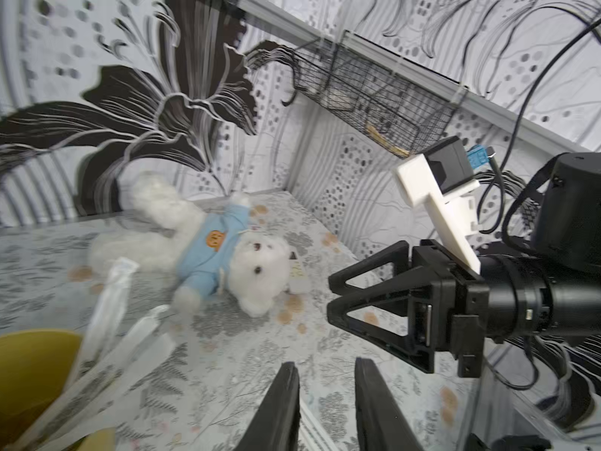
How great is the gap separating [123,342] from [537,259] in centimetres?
32.0

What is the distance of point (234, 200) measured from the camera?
0.500 metres

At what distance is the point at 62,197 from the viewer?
1.652 ft

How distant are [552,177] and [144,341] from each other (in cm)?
31.0

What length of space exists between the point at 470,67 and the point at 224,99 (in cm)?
54.8

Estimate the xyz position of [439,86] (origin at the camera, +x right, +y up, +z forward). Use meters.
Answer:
(0.311, 0.288, 0.539)

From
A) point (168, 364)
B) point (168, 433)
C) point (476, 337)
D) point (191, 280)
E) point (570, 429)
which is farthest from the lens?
point (570, 429)

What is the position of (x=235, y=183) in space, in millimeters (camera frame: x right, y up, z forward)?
(-184, 113, 763)

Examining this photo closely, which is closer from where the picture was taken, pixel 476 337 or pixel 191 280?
pixel 476 337

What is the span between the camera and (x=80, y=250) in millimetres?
465

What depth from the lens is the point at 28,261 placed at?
1.395 ft

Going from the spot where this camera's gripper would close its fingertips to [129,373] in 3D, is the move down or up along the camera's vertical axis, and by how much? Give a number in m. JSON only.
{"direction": "down", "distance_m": 0.047}

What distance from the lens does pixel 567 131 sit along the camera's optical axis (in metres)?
0.424

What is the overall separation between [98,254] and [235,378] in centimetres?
26.2

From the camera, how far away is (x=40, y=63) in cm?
39.5

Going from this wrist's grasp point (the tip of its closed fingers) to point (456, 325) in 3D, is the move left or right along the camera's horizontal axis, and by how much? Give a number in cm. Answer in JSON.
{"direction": "right", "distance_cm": 8.9}

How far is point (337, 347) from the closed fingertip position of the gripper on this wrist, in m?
0.433

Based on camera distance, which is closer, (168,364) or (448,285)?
(448,285)

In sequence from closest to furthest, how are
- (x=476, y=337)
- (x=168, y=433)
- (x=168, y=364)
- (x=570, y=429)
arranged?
(x=476, y=337) → (x=168, y=433) → (x=168, y=364) → (x=570, y=429)

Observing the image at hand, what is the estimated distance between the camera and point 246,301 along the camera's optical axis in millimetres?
454

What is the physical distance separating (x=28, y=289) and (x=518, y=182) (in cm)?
85.8

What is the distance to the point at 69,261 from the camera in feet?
1.457

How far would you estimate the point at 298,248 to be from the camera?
2.200ft

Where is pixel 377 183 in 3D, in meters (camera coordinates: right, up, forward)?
(0.225, 0.111, 0.714)

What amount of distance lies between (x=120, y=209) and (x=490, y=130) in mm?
810

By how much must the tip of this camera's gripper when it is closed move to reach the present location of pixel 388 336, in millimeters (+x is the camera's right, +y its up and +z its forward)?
(55, -25, 84)

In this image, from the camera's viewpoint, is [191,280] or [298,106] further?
[298,106]
